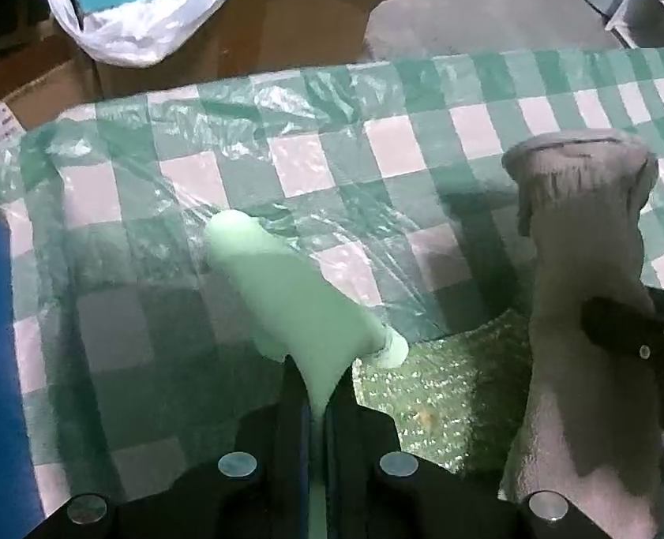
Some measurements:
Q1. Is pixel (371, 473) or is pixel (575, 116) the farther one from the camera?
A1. pixel (575, 116)

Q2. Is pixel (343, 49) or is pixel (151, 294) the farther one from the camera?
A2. pixel (343, 49)

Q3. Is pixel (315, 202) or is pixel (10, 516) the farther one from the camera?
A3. pixel (315, 202)

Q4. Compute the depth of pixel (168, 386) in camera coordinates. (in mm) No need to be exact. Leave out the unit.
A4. 198

